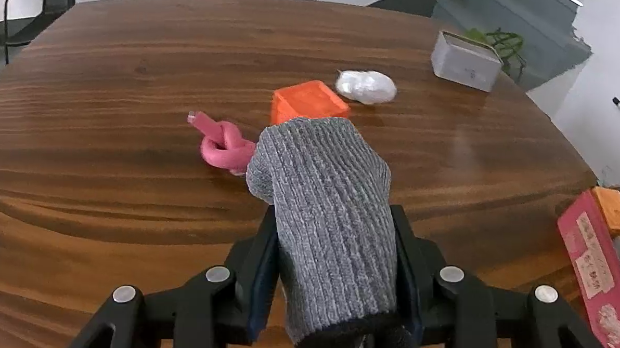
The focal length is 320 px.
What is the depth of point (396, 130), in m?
0.374
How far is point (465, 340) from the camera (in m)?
0.051
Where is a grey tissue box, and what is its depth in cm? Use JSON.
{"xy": [461, 59], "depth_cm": 48.4}
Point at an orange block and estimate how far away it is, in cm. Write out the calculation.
Position in the image: (308, 99)
Edges: (272, 104), (339, 97)
Apparent span = √((339 - 272)² + (104 - 97)²) = 67 px
Real span ≈ 6.4 cm
Distance from the camera = focal length × real span / apparent span = 320 × 6.4 / 67 = 30.6 cm
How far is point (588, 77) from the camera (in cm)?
114.2
